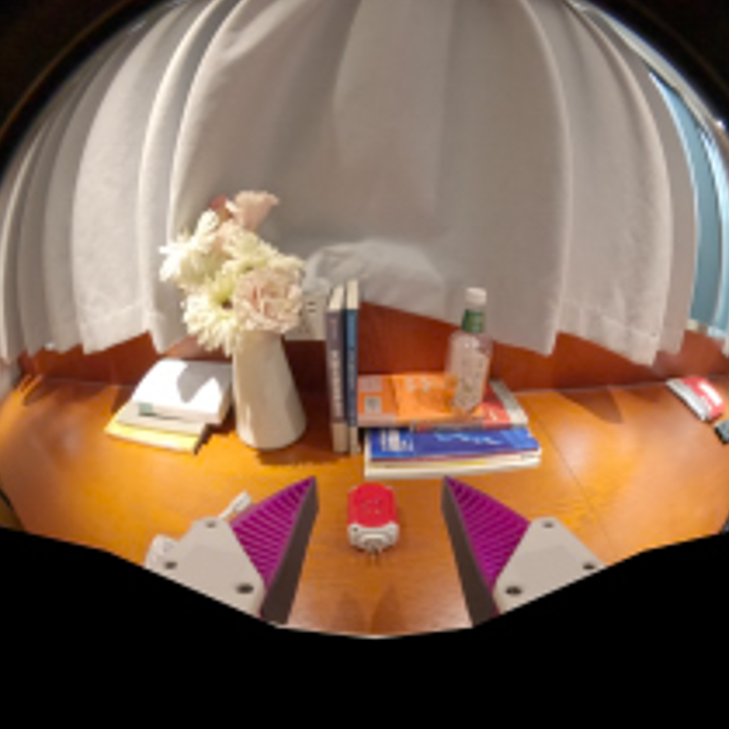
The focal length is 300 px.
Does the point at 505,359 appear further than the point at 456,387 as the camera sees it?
Yes

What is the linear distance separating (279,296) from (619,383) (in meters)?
0.869

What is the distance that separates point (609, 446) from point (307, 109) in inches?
32.85

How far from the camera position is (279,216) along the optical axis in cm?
47.9

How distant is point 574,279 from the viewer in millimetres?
484

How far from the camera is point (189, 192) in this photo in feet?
1.061

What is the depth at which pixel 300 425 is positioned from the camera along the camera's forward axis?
505 mm

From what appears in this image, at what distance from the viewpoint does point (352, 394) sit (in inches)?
16.80

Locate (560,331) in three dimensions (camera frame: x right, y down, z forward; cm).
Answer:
(43.1, -7.3, 56.6)

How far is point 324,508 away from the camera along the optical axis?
381 millimetres

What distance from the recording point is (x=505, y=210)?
395mm

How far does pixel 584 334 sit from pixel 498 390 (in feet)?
0.759

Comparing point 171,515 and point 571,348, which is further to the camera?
point 571,348

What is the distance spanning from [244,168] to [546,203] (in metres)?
0.471

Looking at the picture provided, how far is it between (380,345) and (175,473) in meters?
0.444

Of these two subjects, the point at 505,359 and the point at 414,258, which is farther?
the point at 505,359

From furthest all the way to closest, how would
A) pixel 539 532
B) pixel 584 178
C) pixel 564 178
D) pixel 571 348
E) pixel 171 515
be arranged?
pixel 571 348
pixel 584 178
pixel 171 515
pixel 564 178
pixel 539 532

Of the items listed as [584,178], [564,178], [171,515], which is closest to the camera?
[564,178]

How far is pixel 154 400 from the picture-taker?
48.0cm

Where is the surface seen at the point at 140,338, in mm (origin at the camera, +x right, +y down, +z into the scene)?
(-545, -62, 584)

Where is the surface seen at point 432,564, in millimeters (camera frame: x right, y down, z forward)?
(79, 239, 299)

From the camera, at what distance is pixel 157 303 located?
39.2 centimetres

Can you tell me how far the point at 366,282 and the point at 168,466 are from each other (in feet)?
1.568
